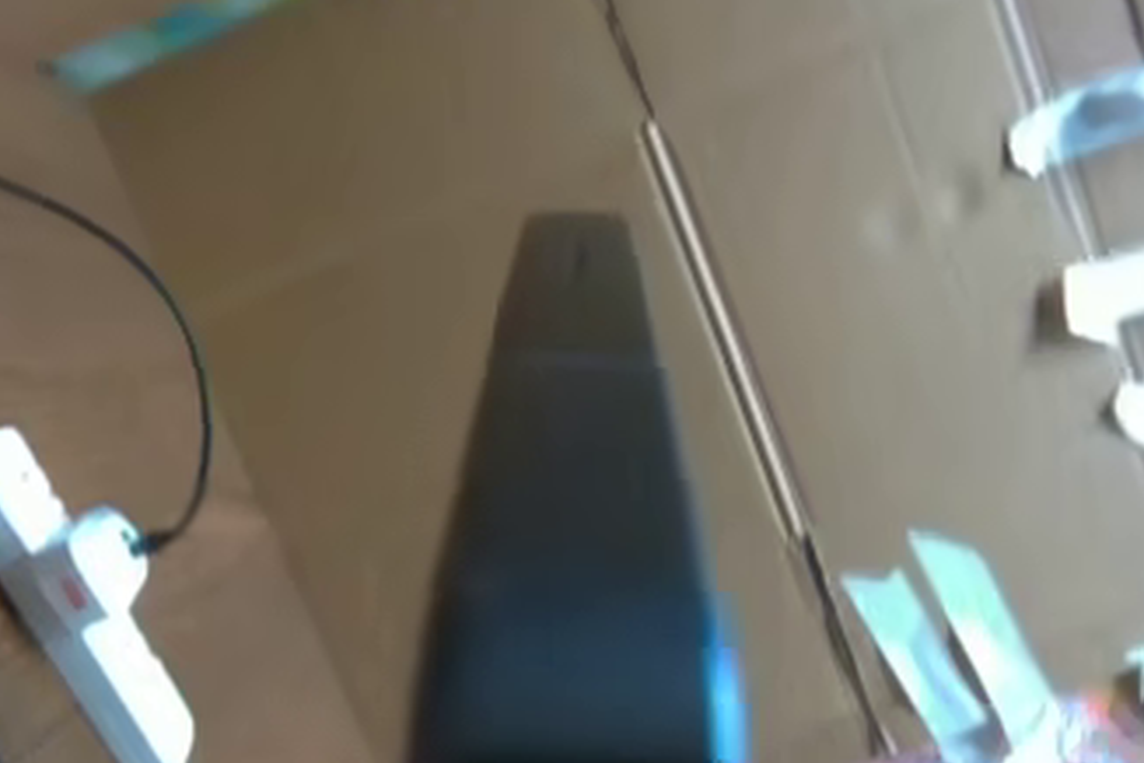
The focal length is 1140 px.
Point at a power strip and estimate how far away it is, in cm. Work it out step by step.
Location: (68, 568)
Opposite edges: (37, 636), (144, 564)
Span in pixels = √((144 − 37)² + (636 − 564)²) = 129 px
True span ≈ 6.5 cm
Depth = focal length × true span ÷ span in pixels = 1140 × 6.5 ÷ 129 = 57.4 cm
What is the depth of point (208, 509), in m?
0.902
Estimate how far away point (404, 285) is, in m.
0.995
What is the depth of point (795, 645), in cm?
103.0
